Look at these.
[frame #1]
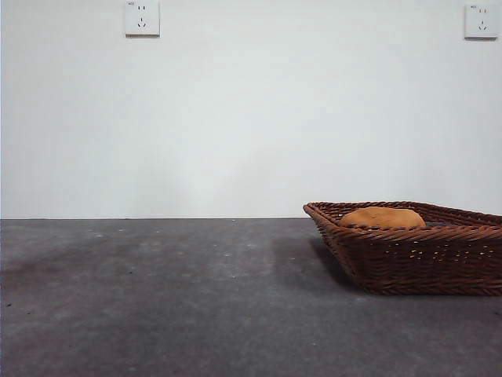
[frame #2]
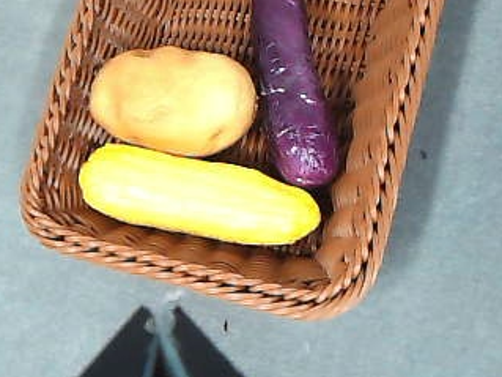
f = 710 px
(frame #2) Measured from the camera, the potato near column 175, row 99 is 36.4 cm away.
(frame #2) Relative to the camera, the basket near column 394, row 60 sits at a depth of 37.6 cm.
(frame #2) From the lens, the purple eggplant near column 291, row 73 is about 37.8 cm away.
